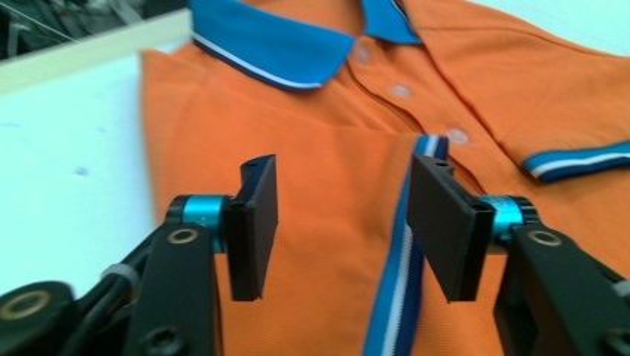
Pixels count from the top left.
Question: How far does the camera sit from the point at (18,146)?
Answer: Approx. 19.1 centimeters.

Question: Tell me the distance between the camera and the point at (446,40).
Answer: Approx. 25.1 centimeters.

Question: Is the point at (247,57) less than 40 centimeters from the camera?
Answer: Yes.

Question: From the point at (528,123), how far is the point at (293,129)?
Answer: Approx. 15.1 centimeters.

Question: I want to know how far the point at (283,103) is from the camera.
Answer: Approx. 21.2 centimeters.

